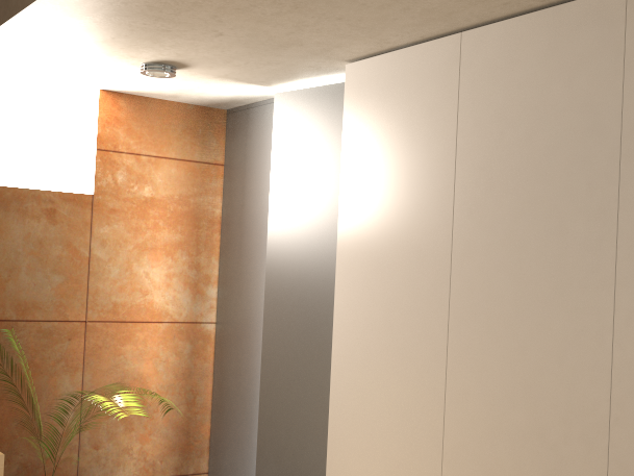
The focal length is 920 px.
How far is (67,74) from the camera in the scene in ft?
16.3

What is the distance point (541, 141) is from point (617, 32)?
1.49ft

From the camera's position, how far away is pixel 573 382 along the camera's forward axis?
9.96 feet

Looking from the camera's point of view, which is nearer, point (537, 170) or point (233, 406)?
point (537, 170)

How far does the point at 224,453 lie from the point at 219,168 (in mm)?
1724

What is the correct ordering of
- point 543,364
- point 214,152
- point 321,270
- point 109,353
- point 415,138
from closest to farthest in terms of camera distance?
point 543,364 < point 415,138 < point 321,270 < point 109,353 < point 214,152

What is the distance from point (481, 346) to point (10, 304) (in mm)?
2777

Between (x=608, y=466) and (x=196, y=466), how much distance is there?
3263 millimetres

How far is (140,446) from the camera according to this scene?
5.43 m

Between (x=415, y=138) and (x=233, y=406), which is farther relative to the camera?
(x=233, y=406)

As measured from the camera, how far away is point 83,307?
5261 mm

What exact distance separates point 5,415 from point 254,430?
1.33 metres

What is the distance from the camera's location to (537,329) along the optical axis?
10.4ft

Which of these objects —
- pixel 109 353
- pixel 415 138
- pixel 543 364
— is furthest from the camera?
pixel 109 353

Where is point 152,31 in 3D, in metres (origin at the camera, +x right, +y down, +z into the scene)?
(-0.69, -0.87, 3.99)

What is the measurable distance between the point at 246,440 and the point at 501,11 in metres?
2.96

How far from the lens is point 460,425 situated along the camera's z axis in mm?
3483

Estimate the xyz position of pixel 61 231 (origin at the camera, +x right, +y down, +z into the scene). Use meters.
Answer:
(-1.41, -0.03, 5.20)

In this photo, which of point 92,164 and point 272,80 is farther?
point 92,164

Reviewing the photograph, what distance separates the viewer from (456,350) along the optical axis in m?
3.53

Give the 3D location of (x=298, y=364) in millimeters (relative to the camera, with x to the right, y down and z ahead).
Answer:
(-95, 645, 4728)

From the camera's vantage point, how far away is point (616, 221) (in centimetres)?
293

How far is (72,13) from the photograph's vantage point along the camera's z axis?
12.4ft
